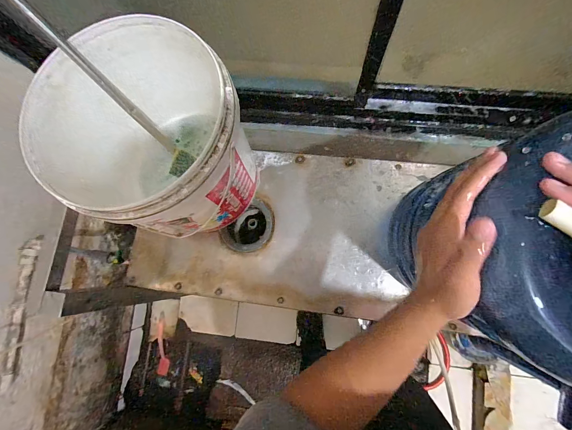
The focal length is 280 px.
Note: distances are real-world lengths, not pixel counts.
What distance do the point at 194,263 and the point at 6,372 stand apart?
0.61 metres

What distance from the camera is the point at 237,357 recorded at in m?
1.28

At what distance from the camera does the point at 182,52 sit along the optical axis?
475 mm

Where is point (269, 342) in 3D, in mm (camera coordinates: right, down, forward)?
(-74, 598, 1295)

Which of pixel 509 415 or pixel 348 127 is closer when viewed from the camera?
pixel 348 127

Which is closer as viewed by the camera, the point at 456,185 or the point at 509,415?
the point at 456,185

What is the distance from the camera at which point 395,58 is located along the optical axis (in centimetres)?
88.4

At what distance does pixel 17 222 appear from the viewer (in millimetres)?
838

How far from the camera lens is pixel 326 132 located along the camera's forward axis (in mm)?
714

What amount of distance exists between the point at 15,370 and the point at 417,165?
1.20m

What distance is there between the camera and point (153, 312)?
1.37 m

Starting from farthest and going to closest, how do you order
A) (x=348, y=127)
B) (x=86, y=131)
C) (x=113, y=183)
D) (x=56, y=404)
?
(x=56, y=404) → (x=348, y=127) → (x=113, y=183) → (x=86, y=131)

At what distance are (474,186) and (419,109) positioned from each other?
18.02 inches

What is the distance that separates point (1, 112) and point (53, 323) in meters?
0.62

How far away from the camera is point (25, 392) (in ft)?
2.64

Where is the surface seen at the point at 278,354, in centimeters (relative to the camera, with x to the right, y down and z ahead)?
(-3.4, 64.7, 127.3)

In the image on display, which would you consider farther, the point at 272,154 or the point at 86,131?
the point at 272,154

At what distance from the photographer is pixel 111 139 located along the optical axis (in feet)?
1.84

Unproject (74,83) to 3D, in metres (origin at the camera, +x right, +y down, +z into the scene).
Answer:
(-0.359, -0.222, 0.479)

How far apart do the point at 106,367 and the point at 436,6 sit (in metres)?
1.65

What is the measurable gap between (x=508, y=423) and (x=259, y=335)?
105.6cm

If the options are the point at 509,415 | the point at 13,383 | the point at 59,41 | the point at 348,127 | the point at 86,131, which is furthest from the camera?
the point at 509,415

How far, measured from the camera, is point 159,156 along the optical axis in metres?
0.67
